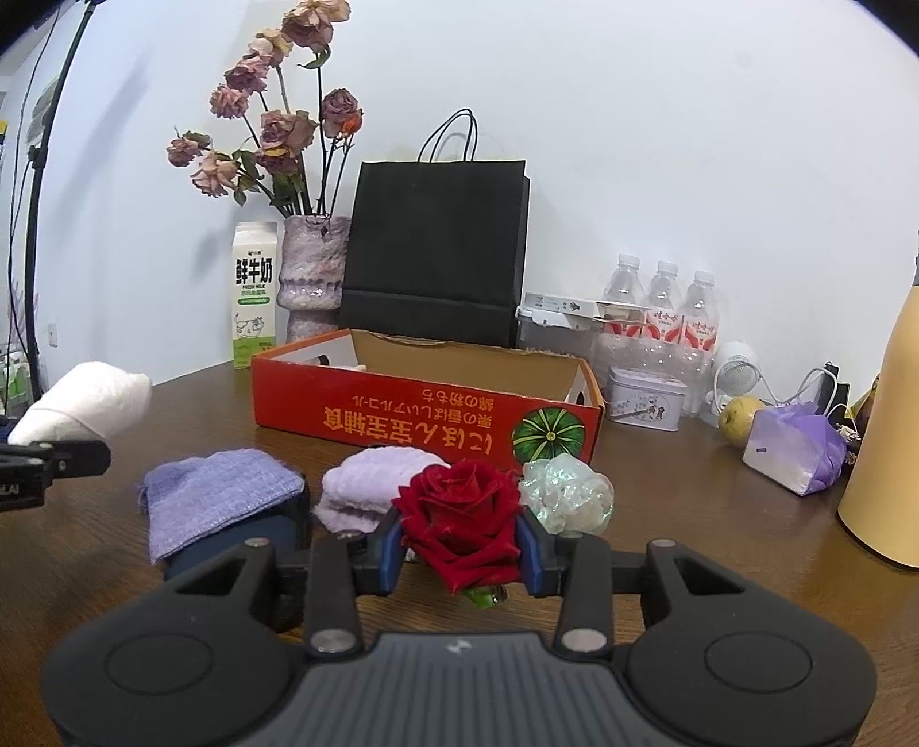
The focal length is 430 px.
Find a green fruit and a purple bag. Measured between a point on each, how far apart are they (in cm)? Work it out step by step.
Green fruit: at (550, 431), depth: about 34.0 cm
Purple bag: at (796, 447), depth: about 35.9 cm
Offset in the image plane: about 29.4 cm
Depth offset = 35.9 - 34.0 = 1.9 cm
Distance = sqrt(offset in the image plane^2 + depth offset^2) = sqrt(29.4^2 + 1.9^2) = 29.5 cm
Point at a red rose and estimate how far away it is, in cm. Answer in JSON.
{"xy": [460, 509], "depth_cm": 13.0}
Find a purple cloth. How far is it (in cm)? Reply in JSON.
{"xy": [196, 496], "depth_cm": 21.0}
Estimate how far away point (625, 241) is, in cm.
59.2
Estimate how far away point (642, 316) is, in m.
0.530
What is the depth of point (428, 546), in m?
0.126
